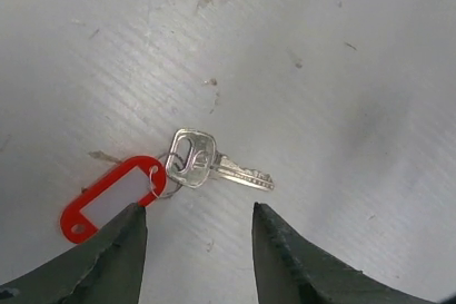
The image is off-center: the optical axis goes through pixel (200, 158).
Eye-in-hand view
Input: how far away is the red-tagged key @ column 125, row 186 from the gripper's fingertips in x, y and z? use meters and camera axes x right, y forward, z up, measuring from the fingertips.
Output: (-0.032, 0.033, 0.006)
